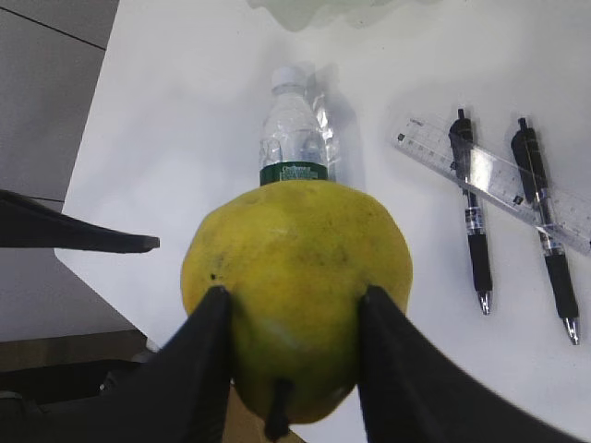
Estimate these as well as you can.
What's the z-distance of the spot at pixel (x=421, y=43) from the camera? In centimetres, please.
That's 37.4 cm.
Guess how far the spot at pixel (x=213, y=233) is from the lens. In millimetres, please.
The depth is 138 mm.
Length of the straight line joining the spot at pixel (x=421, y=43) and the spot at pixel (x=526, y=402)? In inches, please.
Close to 10.8 in.
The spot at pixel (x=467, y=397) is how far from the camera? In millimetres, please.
It's about 70 mm away.
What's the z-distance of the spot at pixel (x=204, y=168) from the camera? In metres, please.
I'd say 0.537 m.
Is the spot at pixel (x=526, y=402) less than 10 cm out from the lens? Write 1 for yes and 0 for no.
0
